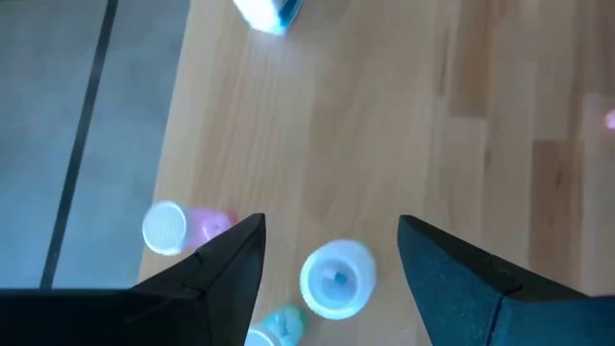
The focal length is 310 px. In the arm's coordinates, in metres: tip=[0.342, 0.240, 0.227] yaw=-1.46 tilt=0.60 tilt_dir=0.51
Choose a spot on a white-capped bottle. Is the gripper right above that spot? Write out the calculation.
White-capped bottle: at (335, 279)
Going straight down, the gripper lands at: (364, 233)
Gap right in the image ≈ -0.007 m
Gap up in the image ≈ -0.020 m
Image right, in the arm's axes = (cos(yaw), sin(yaw)) = (cos(-1.46), sin(-1.46)) = (0.111, -0.994)
Image up, in the arm's axes = (-sin(yaw), cos(yaw)) = (0.994, 0.111)
Move = gap right · image right + gap up · image up = -0.007 · (0.111, -0.994) + (-0.020) · (0.994, 0.111) = (-0.021, 0.005) m
Target = tip + move = (0.342, 0.240) + (-0.021, 0.005) = (0.321, 0.245) m
Length of the move = √((-0.021)² + 0.005²) = 0.022 m
Lined up (within 0.02 m)? 0.022 ≥ 0.02, so no
